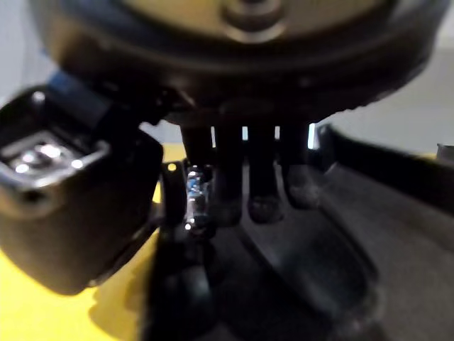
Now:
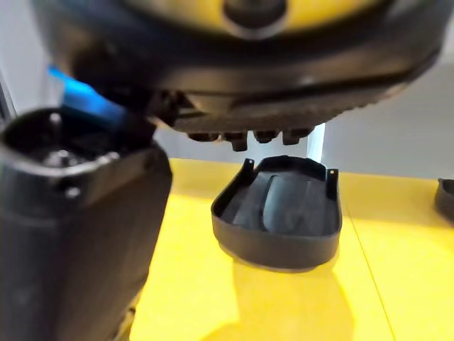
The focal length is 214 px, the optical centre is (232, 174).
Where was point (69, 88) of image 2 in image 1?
moved
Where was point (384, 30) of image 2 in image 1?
on the gripper
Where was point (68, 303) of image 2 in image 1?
on the gripper
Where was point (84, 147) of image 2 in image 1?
on the gripper
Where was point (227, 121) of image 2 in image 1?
on the gripper
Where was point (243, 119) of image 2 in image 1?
on the gripper
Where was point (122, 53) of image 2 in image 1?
on the gripper
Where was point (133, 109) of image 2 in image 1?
on the gripper
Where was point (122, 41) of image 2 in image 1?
on the gripper
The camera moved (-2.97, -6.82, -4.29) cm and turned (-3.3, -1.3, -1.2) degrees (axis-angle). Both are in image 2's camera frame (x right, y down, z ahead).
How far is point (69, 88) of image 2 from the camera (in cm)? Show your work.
Same point in image 1: it moved, so can't triangulate
Depth ≈ 5.6 cm
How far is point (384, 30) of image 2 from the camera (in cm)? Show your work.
Same point in image 1: it moves with the camera, so can't triangulate
Depth ≈ 4.0 cm
